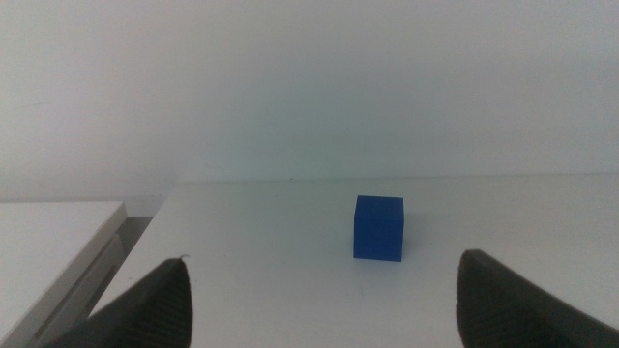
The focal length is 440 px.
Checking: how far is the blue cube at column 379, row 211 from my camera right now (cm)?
~45.7 cm.
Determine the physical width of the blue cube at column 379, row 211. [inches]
~1.9 in.
